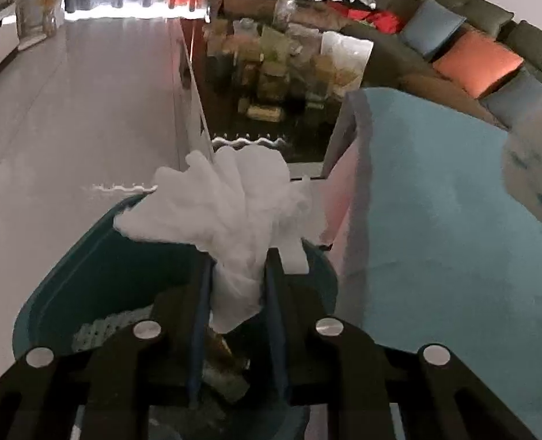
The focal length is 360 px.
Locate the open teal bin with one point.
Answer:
(59, 287)

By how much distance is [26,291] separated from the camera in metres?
0.84

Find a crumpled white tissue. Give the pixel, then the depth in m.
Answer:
[231,202], 0.128 m

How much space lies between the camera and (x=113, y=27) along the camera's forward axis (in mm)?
2569

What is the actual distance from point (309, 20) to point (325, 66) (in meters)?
1.35

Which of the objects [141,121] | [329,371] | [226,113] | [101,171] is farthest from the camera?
[141,121]

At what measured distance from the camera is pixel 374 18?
89.05 inches

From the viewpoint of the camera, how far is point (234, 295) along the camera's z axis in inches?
4.48

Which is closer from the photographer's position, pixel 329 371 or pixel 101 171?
pixel 329 371

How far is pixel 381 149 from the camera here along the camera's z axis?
341 millimetres

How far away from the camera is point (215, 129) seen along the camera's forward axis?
2.960 feet

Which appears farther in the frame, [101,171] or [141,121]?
[141,121]

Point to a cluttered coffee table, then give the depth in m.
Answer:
(289, 75), 1.006 m

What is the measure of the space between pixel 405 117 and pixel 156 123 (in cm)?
144.7

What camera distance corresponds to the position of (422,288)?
8.48 inches

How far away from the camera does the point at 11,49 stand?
1794 millimetres

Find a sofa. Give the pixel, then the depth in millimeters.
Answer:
(491, 52), 1569 millimeters

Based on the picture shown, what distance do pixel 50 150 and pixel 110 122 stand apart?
347mm

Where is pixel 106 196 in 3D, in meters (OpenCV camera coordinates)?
(-0.599, -0.075, 1.193)

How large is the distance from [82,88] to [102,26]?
1357mm

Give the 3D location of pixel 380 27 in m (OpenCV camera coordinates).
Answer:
(0.836, -1.368, 2.219)
